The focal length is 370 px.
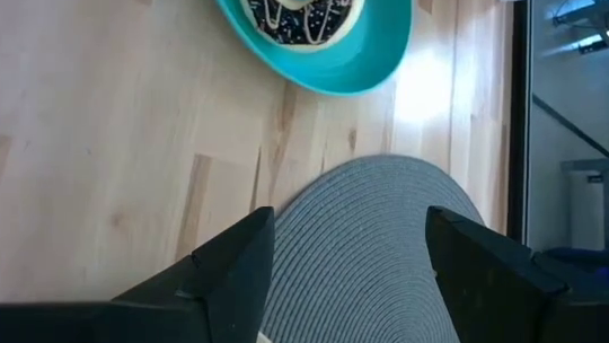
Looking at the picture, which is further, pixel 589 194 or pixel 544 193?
pixel 589 194

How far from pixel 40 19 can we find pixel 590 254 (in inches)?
115.27

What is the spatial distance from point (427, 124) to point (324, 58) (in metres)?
0.144

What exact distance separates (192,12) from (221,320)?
0.221 metres

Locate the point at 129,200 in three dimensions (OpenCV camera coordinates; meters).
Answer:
(-0.098, 0.016, 0.210)

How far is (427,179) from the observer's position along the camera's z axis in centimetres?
36.7

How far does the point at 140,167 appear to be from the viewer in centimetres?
21.4

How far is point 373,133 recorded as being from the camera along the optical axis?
32.6 centimetres

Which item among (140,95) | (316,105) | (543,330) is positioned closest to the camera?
(543,330)

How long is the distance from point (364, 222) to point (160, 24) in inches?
8.28

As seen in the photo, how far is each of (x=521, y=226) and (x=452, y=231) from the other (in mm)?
431

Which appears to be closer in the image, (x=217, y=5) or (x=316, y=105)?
(x=217, y=5)

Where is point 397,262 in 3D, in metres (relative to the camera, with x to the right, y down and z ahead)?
(0.085, 0.082, 0.332)

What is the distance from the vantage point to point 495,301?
75 mm

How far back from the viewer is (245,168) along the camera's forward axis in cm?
25.2

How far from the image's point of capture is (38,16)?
0.623 ft

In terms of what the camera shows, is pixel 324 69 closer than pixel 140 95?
No

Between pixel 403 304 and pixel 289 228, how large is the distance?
0.145 meters

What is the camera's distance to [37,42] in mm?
189

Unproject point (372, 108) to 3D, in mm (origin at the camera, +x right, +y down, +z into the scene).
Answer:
(62, -56, 327)

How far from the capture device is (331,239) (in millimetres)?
290

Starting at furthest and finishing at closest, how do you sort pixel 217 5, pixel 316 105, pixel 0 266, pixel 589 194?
pixel 589 194
pixel 316 105
pixel 217 5
pixel 0 266

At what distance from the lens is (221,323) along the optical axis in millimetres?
65
